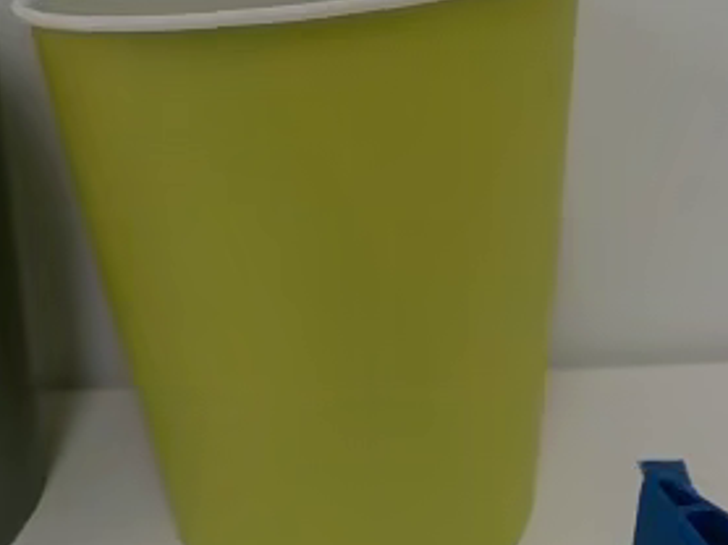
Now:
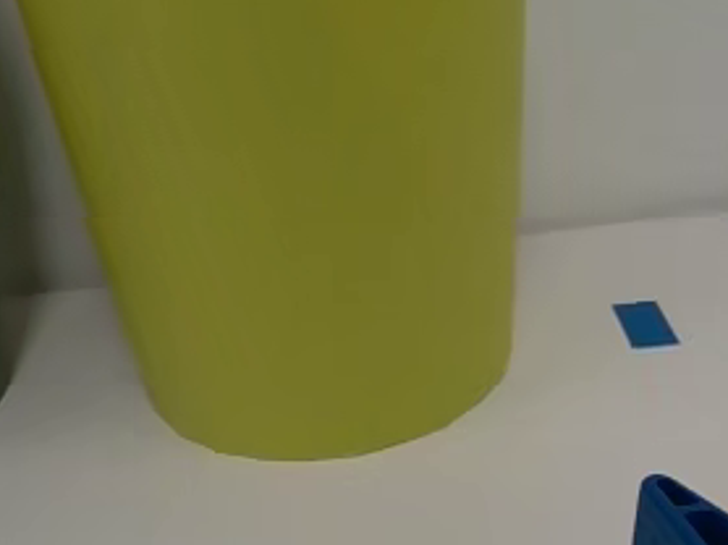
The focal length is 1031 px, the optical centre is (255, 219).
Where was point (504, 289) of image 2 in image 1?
[527, 454]
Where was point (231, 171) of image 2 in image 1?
[261, 347]
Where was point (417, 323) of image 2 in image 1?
[436, 493]
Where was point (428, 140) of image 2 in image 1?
[454, 327]
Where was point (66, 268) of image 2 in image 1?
[108, 367]
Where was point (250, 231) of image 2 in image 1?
[276, 402]
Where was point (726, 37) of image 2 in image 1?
out of view
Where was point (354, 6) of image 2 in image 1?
[387, 208]
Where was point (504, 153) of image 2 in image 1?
[532, 330]
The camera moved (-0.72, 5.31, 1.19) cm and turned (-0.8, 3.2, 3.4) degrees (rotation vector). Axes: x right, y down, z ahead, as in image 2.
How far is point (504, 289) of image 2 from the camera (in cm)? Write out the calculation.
In image 1: (527, 454)
Lens distortion: small
With the camera's turn undone = (527, 454) rotated by (0.8, -3.2, -3.4) degrees = (478, 421)
Disparity in y = 421 − 289 = 132 px
Pixels from centre = 421 − 219 = 202 px
Depth = (focal length × move down − pixels from centre × move ahead) ÷ disparity = (1031 × 5.31 − 202 × 1.19) ÷ 132 = (5474.61 − 240.38) ÷ 132 = 5234.23 ÷ 132 = 39.7 cm
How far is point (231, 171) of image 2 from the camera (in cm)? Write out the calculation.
In image 1: (261, 347)
Lens distortion: small
With the camera's turn undone = (261, 347) rotated by (0.8, -3.2, -3.4) degrees = (211, 334)
Disparity in y = 334 − 171 = 163 px
Pixels from centre = 334 − 219 = 115 px
Depth = (focal length × move down − pixels from centre × move ahead) ÷ disparity = (1031 × 5.31 − 115 × 1.19) ÷ 163 = (5474.61 − 136.85) ÷ 163 = 5337.76 ÷ 163 = 32.7 cm
